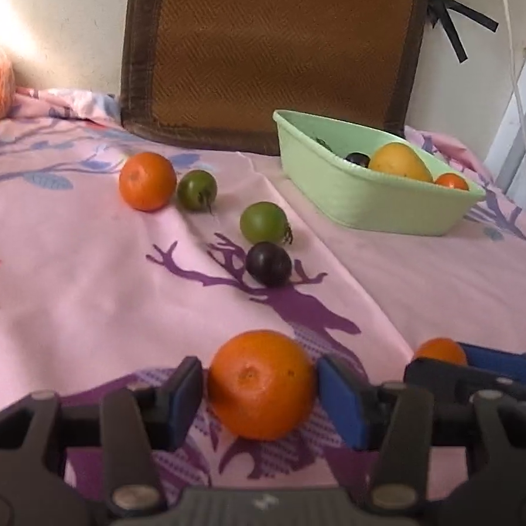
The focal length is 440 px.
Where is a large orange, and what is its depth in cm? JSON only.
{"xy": [260, 383], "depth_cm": 13.7}
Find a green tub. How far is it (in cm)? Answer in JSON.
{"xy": [364, 199], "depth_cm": 31.9}
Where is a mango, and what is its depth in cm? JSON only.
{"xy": [399, 159], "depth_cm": 36.2}
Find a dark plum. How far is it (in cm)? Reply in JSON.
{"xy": [267, 264], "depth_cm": 23.4}
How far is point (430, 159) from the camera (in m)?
0.435
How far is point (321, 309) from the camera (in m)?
0.239
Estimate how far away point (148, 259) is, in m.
0.236
